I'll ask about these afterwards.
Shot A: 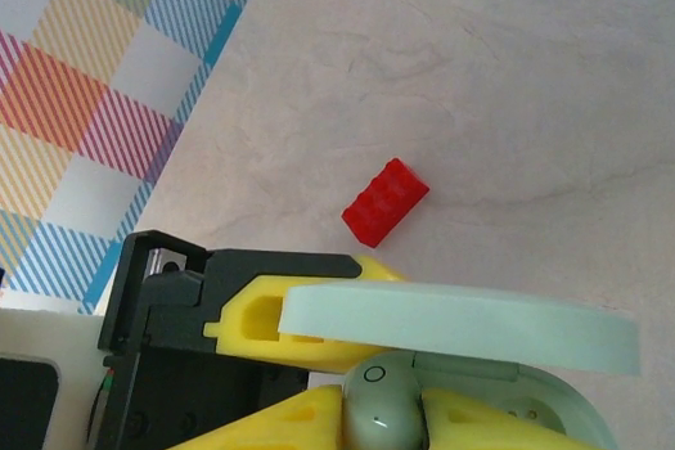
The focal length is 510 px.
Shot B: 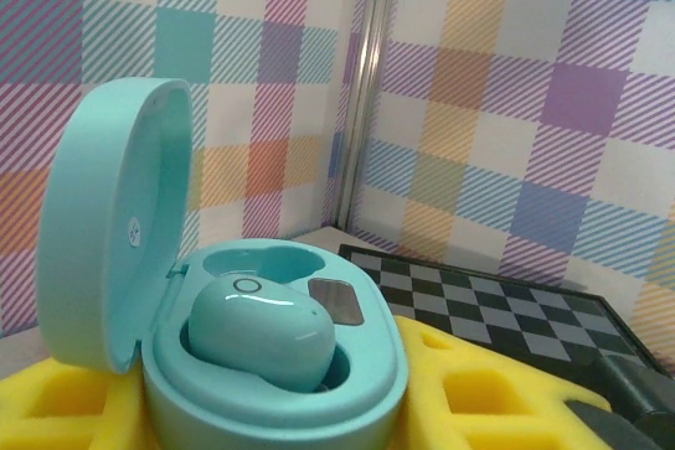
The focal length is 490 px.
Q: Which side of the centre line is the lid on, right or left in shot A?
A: right
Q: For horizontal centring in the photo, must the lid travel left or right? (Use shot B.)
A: right
